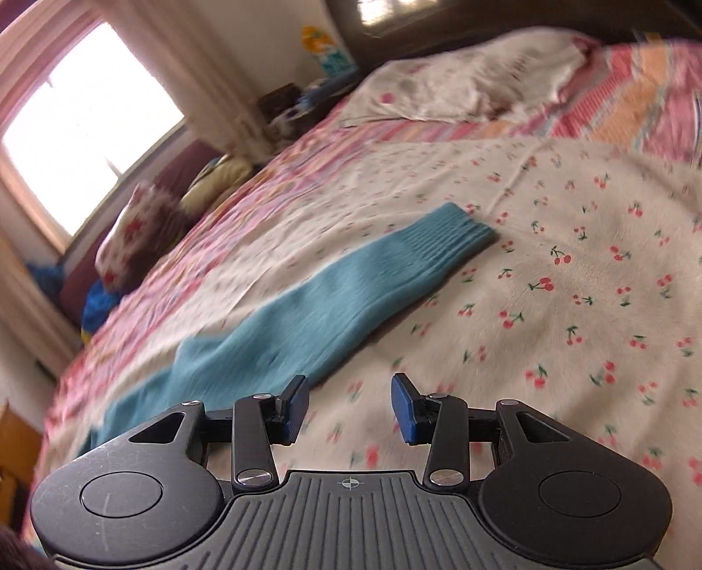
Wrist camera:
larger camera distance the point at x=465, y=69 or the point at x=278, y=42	the point at x=278, y=42
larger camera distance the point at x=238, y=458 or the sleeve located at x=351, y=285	the sleeve located at x=351, y=285
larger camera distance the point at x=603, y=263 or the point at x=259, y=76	the point at x=259, y=76
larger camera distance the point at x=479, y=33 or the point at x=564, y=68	the point at x=479, y=33
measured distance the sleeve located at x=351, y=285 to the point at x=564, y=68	46.7 centimeters
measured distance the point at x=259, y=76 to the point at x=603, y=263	225.7 centimeters
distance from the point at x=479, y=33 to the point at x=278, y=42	159.3 centimeters
